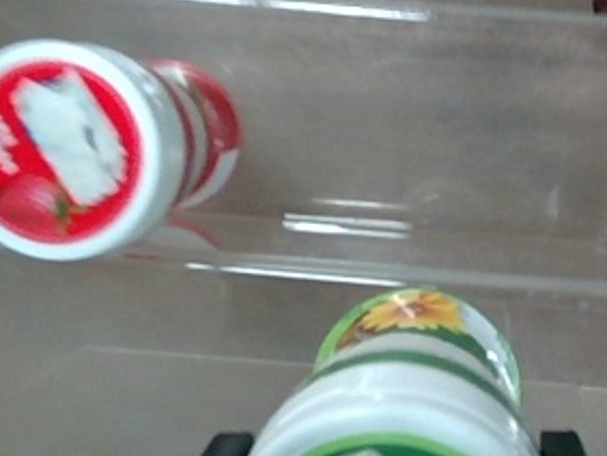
Prompt: Please report the distance between the lens and the point at (168, 371). Measure in m.
Response: 0.316 metres or so.

Prompt: Please report the distance between the lens and the point at (521, 164). Measure in m.
Response: 0.358 metres or so.

Prompt: Please report the distance between the lens and the point at (569, 121). Measure in m.
Response: 0.352 metres or so.

Prompt: Please report the distance between the lens and the point at (446, 130). Measure in m.
Response: 0.363 metres or so.

Prompt: Please report the distance between the lens and the point at (366, 216). Measure in m.
Response: 0.376 metres or so.

